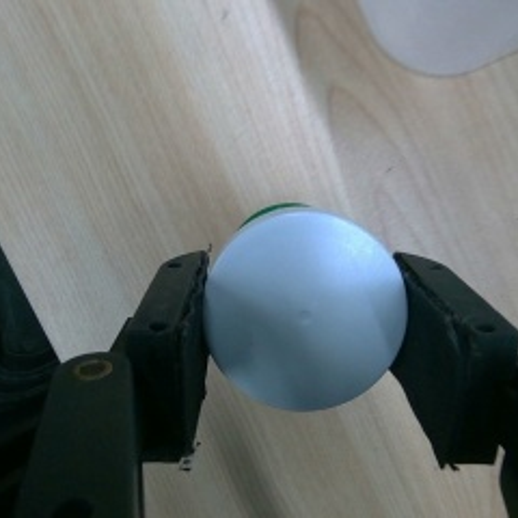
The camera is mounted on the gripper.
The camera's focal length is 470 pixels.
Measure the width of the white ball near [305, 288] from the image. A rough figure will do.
I'd estimate 0.04m.
